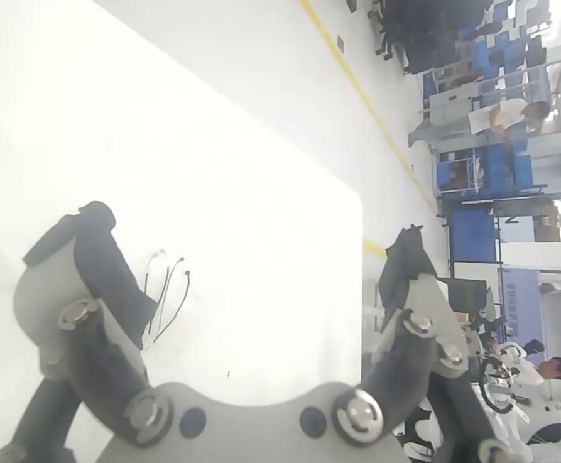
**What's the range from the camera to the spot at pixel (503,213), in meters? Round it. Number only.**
5.00

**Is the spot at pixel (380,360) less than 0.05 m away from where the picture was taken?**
no

